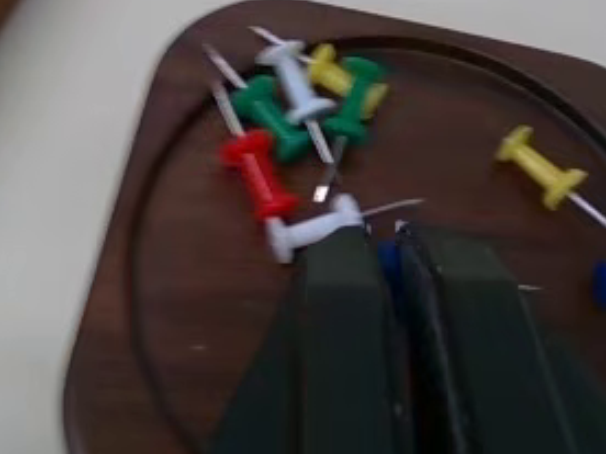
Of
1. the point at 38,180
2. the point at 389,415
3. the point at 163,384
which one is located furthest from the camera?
the point at 38,180

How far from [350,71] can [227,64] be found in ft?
0.07

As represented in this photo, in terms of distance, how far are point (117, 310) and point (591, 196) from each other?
0.08 meters

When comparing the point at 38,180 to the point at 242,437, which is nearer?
the point at 242,437

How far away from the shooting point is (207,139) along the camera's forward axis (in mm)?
133

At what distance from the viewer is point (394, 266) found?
93 millimetres

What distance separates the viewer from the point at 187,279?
122mm

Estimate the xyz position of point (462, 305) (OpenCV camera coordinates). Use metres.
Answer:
(0.013, 0.007, 0.074)

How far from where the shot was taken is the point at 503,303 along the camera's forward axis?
0.244 feet

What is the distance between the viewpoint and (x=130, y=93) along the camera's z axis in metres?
0.15

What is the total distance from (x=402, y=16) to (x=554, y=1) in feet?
0.11

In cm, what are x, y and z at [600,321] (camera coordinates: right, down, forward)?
(4.4, 1.4, 13.0)

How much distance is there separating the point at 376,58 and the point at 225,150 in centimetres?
3.4

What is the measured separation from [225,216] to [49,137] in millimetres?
35

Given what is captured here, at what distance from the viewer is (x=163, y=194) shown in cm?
12.7

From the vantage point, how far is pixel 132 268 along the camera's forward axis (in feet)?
0.40

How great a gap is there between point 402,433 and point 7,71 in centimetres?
10.7

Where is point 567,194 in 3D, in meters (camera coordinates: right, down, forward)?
(0.043, -0.005, 0.139)

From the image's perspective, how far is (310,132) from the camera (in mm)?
135

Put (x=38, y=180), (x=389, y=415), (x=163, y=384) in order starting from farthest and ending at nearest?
1. (x=38, y=180)
2. (x=163, y=384)
3. (x=389, y=415)

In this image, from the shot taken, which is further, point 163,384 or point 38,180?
point 38,180

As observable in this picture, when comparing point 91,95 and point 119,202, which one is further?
point 91,95

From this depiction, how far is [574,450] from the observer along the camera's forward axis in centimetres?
6.3
